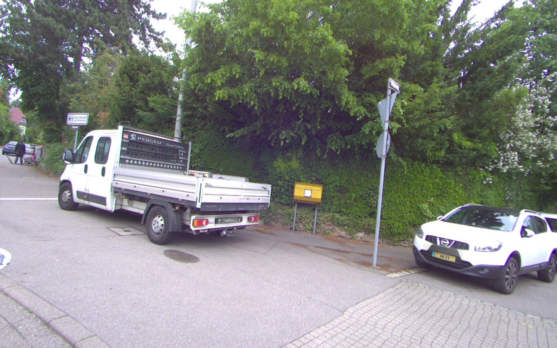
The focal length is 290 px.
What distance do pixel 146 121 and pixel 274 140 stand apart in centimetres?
524

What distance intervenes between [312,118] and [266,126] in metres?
1.38

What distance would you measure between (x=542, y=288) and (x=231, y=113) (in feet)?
29.0

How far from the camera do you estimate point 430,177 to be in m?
9.03

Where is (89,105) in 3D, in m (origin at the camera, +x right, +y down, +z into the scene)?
(-8.55, -3.32, 12.87)

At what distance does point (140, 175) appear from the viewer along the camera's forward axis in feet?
18.9

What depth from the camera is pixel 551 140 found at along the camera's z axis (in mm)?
10217

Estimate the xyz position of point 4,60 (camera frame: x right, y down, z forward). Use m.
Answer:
(-14.53, -6.18, 15.10)

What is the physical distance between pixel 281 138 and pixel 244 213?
11.7 ft

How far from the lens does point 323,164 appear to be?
8.94 meters

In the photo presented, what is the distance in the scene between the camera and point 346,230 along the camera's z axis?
29.7 ft

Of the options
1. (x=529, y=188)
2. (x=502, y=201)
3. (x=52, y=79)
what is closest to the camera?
(x=502, y=201)

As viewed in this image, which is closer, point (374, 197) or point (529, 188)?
point (374, 197)

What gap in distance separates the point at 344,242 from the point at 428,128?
383cm

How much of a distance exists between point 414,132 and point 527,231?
337 centimetres

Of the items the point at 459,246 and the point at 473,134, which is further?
the point at 473,134

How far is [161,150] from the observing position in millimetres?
7264

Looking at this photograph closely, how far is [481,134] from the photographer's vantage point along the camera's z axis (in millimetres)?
9208

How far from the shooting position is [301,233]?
29.2 ft

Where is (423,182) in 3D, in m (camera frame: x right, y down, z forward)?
(4.47, 0.01, 8.92)

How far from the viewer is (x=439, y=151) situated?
910 centimetres

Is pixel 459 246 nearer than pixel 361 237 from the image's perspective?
Yes

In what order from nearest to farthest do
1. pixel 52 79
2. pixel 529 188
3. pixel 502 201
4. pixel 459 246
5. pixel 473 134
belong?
1. pixel 459 246
2. pixel 473 134
3. pixel 502 201
4. pixel 529 188
5. pixel 52 79
